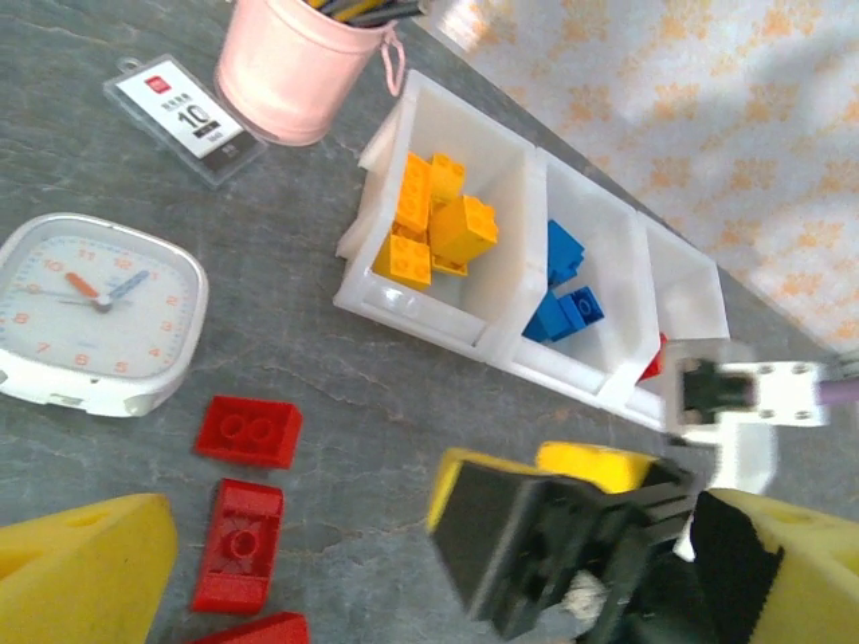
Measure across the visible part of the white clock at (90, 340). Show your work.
Actual span ≈ 9.4 cm
Endpoints: (77, 408), (115, 223)
Span in the image = √((115 - 77)² + (408 - 223)²) = 189 px
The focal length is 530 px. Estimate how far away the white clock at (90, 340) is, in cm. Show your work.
Depth = focal length × actual span / span in the image = 530 × 9.4 / 189 = 26.4 cm
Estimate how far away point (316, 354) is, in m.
0.34
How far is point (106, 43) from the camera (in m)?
0.35
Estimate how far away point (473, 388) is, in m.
0.40
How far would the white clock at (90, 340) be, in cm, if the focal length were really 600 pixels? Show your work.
Depth = focal length × actual span / span in the image = 600 × 9.4 / 189 = 29.8 cm
